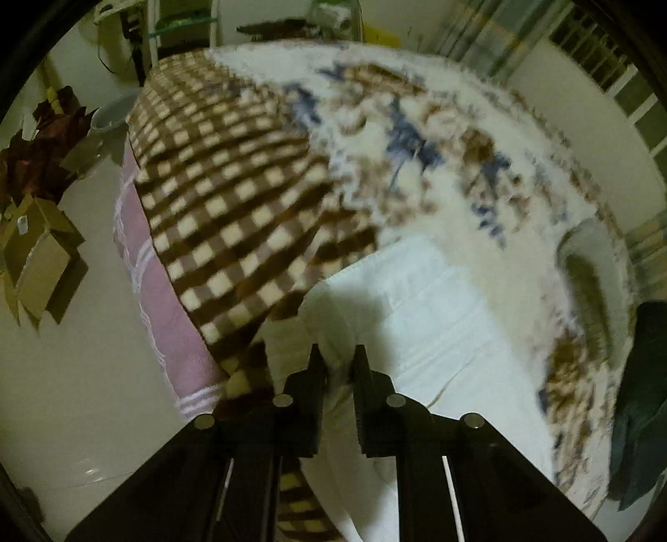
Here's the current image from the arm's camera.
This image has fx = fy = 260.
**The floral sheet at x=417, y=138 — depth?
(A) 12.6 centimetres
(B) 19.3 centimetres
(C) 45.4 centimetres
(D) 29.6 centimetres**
D

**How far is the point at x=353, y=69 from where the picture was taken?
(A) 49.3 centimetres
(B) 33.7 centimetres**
B

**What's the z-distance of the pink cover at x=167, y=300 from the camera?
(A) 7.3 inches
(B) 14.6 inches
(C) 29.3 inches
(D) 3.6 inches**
A

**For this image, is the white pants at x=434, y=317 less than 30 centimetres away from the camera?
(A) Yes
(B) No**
A

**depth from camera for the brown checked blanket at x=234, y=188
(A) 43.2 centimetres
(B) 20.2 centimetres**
B

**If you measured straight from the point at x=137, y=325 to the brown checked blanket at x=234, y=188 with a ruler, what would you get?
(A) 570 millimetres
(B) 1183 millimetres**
A

